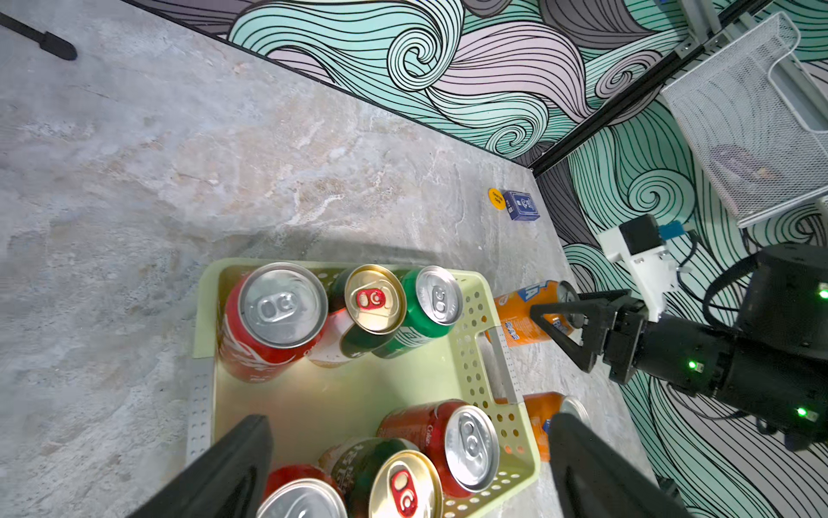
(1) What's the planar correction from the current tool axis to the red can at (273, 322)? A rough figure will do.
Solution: To center the red can at (273, 322) on the tool axis, the gripper moves 3 inches to the left and 1 inch down.
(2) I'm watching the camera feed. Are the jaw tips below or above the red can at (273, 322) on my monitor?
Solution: The jaw tips appear below the red can at (273, 322) in the image.
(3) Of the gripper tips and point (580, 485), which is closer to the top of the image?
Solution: The gripper tips are closer to the top edge than point (580, 485).
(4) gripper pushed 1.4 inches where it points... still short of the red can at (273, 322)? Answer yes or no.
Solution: yes
